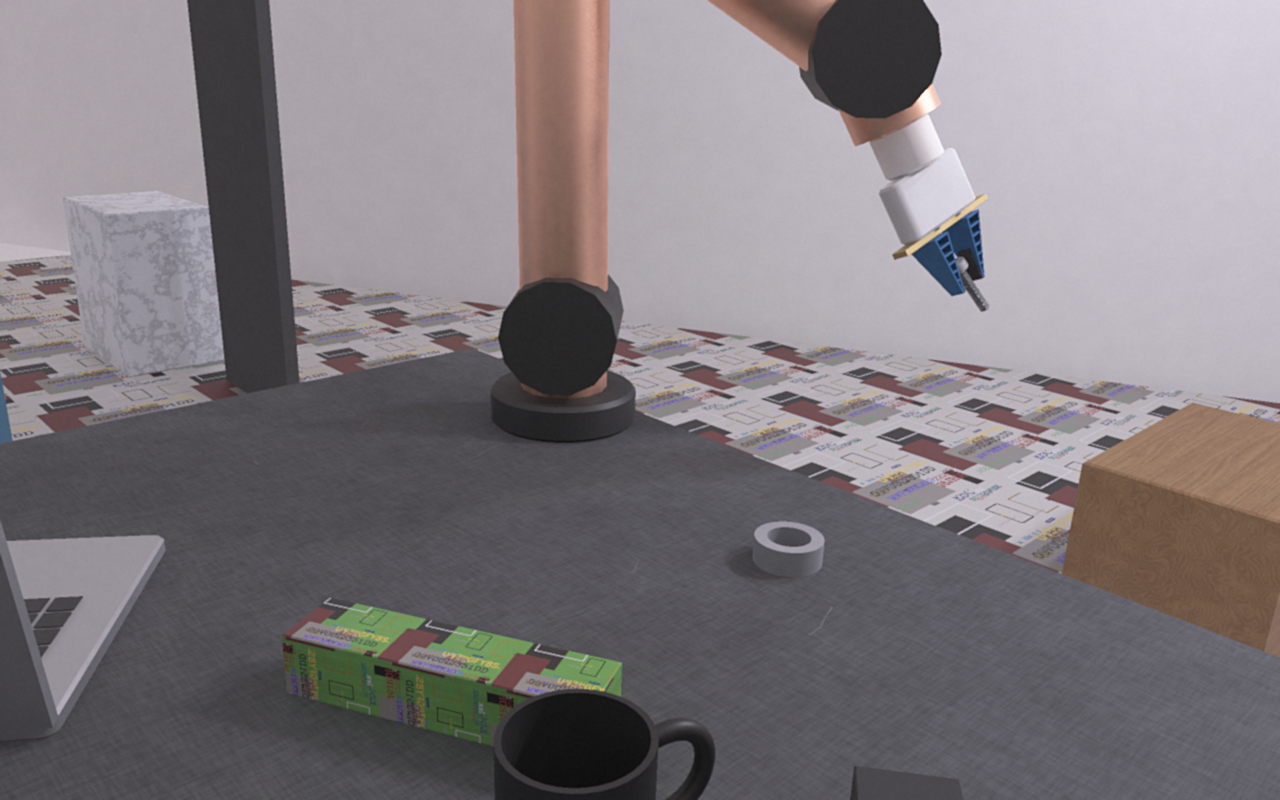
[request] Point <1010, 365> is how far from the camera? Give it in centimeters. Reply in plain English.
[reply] From the viewpoint of this photo, point <1010, 365> is 333.3cm away.
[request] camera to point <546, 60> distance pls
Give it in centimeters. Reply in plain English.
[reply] Point <546, 60> lies at roughly 86.7cm from the camera.
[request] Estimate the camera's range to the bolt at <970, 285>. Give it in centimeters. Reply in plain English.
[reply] The distance between the lens and the bolt at <970, 285> is 95.3cm.
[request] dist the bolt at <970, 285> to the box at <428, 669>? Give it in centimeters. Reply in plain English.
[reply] The actual distance between the bolt at <970, 285> and the box at <428, 669> is close to 64.1cm.
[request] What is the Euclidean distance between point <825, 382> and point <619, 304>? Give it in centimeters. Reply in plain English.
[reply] Straight-line distance, point <825, 382> to point <619, 304>: 221.4cm.
